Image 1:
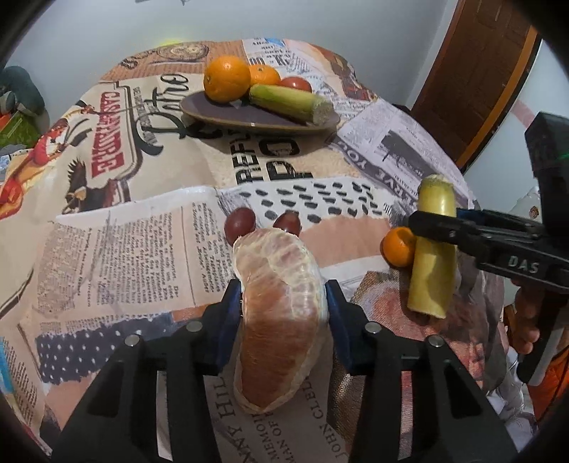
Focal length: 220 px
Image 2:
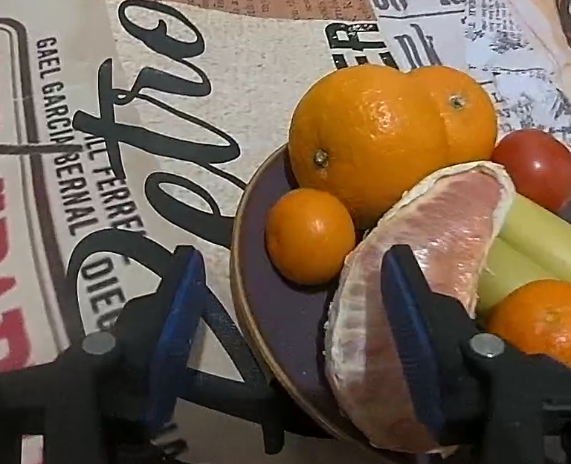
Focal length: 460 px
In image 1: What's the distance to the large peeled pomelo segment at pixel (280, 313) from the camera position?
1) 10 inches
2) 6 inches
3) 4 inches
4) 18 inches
3)
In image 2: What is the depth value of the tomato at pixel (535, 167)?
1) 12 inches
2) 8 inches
2)
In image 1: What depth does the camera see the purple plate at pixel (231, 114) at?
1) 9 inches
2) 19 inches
1)
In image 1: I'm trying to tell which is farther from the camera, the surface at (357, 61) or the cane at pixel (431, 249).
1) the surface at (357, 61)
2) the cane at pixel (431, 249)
1)
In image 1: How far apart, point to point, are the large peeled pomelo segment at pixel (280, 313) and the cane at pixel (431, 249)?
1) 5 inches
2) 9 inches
1)
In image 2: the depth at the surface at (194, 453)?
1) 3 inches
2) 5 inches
2)
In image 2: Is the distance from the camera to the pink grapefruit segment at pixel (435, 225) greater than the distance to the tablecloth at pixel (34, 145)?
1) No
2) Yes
1)
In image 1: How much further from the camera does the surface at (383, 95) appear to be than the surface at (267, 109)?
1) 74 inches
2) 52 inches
2)
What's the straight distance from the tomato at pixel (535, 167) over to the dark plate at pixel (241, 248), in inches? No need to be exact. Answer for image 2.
6 inches
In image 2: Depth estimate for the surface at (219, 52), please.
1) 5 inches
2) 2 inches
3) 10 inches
3)
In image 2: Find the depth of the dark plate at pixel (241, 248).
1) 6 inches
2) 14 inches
1)
